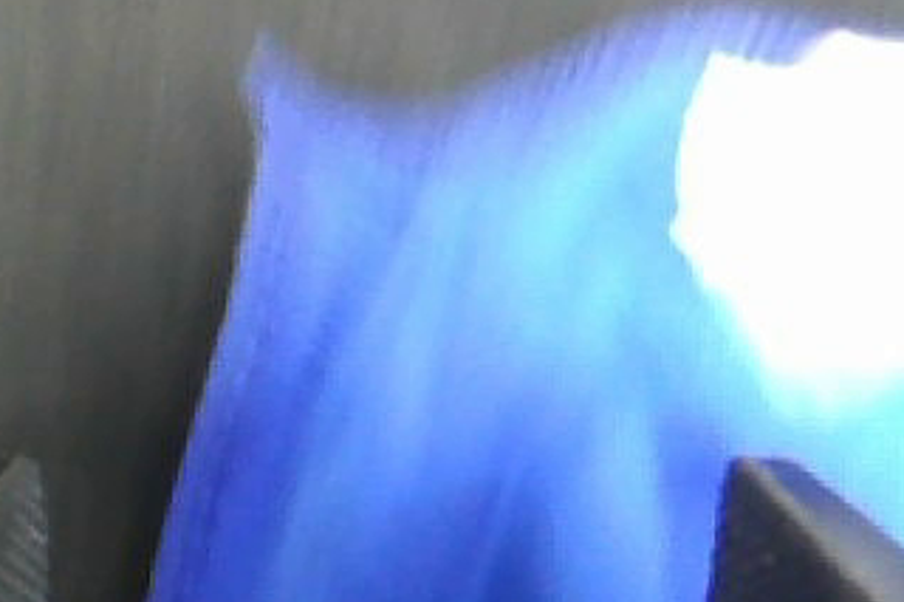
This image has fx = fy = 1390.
Please state the horizontal and vertical adjustment that aligns the gripper's axis with the white tag at pixel (854,213). Give it in mm. No need to be exact.
55 mm right / 14 mm up
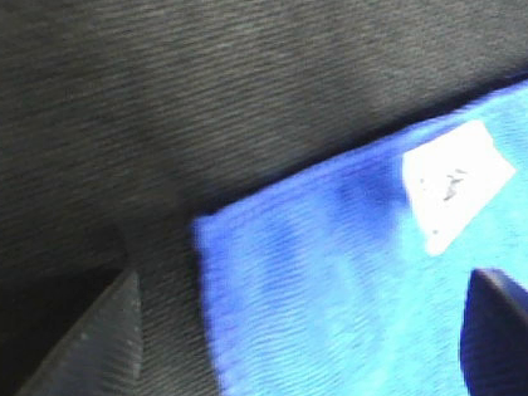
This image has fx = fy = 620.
Please state the horizontal and vertical adjustment that aligns the gripper's axis with the tag at pixel (453,184). Give it in mm. No need to be exact.
37 mm right / 11 mm up
